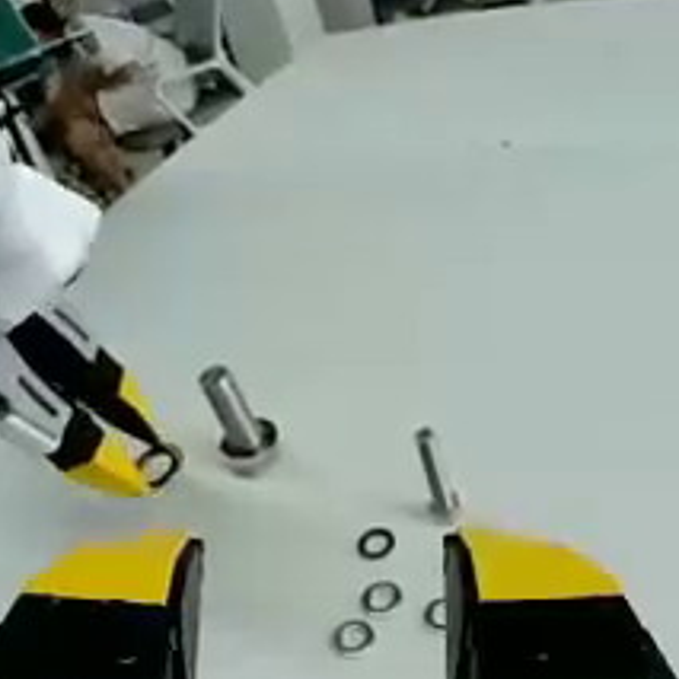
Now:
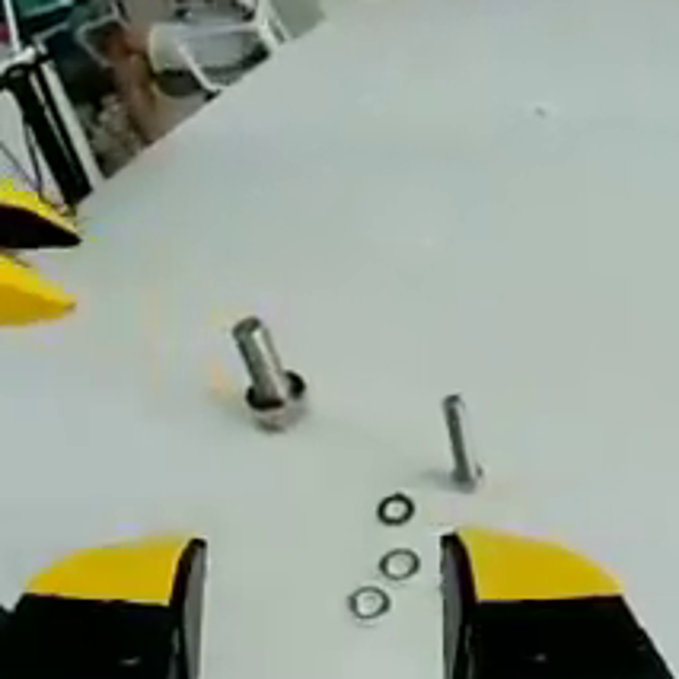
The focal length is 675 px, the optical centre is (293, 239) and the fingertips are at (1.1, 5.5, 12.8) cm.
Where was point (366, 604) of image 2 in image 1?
[351, 637]
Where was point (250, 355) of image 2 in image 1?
[219, 404]
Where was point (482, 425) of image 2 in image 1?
[455, 454]
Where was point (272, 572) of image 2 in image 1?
[254, 610]
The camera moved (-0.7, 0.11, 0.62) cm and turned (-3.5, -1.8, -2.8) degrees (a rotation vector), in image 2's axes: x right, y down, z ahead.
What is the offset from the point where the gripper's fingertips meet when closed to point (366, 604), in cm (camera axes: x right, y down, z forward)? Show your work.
Match in image 1: (351, 637)
Lens distortion: too large to triangulate
Estimated depth ≈ 26.9 cm
Right of the camera ≈ 3.3 cm
Down from the camera ≈ 16.4 cm
Offset = (right, down, depth) - fingertips = (3.3, 16.4, 26.9) - (1.1, 5.5, 12.8) = (2.2, 10.9, 14.1) cm
Between the fingers? no
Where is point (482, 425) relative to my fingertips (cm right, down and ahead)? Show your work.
Match in image 1: (455, 454)
Lens distortion: too large to triangulate
Estimated depth ≈ 33.9 cm
Right of the camera ≈ 10.0 cm
Down from the camera ≈ 9.9 cm
Offset = (right, down, depth) - fingertips = (10.0, 9.9, 33.9) - (1.1, 5.5, 12.8) = (8.9, 4.4, 21.1) cm
Between the fingers? no
